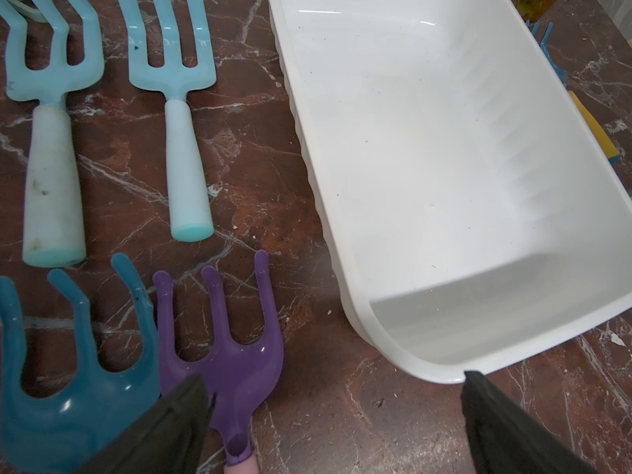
Operator: How far off is the point at (x=358, y=37) from whoever took this picture (cm)? Leave out the unit.
Robot: 29.2
Operator: Give the depth of the point at (x=588, y=420) relative to the camera. In cm, please. Leave out the unit.
Robot: 20.4
Operator: Please identify which of the point at (x=91, y=264) and the point at (x=579, y=332) is nearest the camera.
Robot: point at (x=579, y=332)
